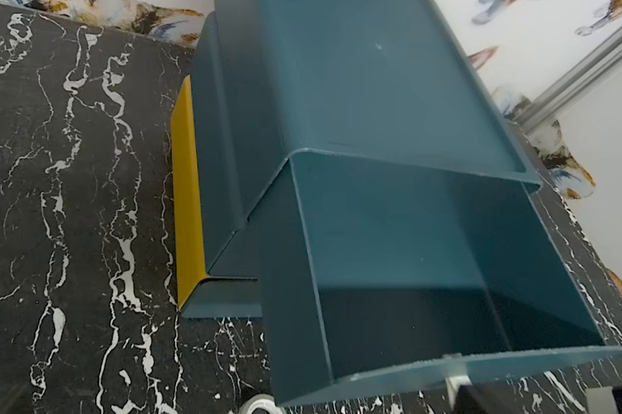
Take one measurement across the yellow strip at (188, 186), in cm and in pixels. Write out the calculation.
True size ≈ 18.9 cm
Opposite edges: (184, 82), (192, 290)
Size in the image = √((192 - 184)² + (290 - 82)²) = 208 px
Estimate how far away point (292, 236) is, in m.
0.22
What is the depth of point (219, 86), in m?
0.34
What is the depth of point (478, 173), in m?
0.27
